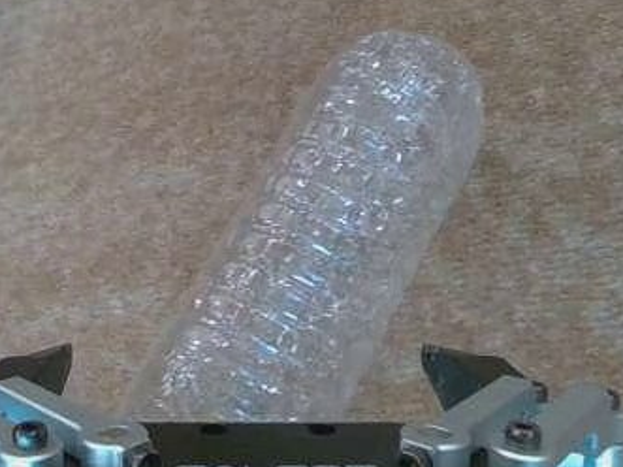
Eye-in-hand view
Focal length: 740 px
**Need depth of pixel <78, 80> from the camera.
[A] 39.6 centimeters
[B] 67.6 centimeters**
[A] 39.6 centimeters

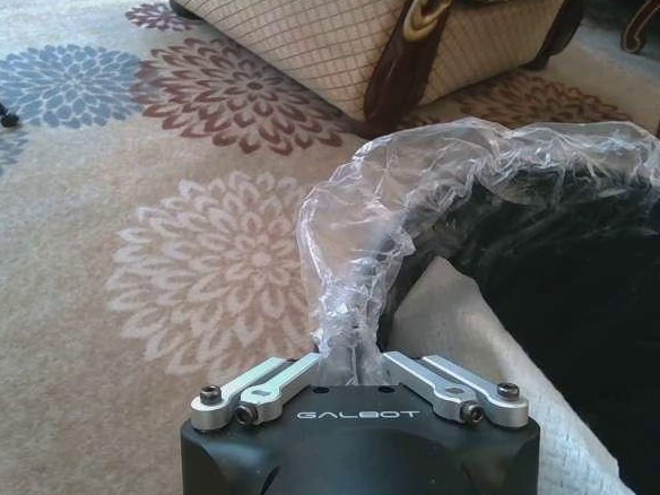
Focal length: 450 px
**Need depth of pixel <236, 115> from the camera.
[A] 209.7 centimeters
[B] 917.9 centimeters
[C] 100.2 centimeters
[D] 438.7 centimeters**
[C] 100.2 centimeters

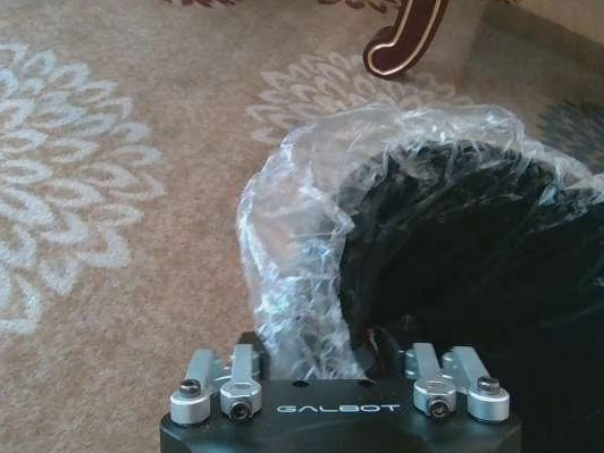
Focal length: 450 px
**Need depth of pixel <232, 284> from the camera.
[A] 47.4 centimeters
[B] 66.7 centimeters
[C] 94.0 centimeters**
[A] 47.4 centimeters

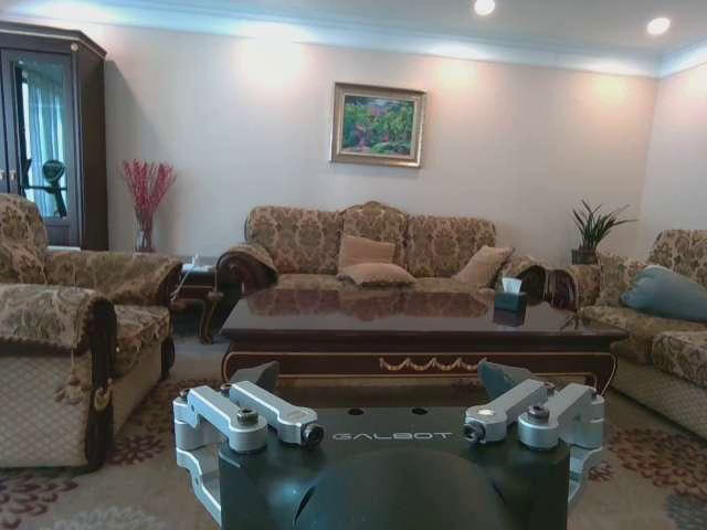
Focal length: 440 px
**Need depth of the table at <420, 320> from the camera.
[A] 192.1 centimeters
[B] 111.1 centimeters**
[A] 192.1 centimeters

